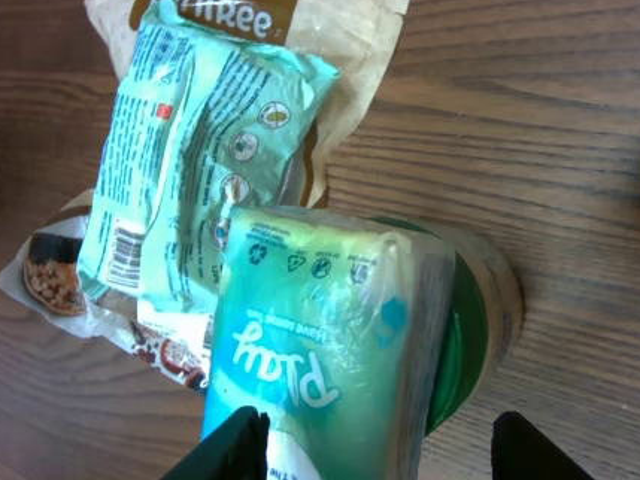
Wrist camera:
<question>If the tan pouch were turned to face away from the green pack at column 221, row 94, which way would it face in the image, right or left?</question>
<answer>right</answer>
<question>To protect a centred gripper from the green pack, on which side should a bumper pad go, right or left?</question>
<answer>left</answer>
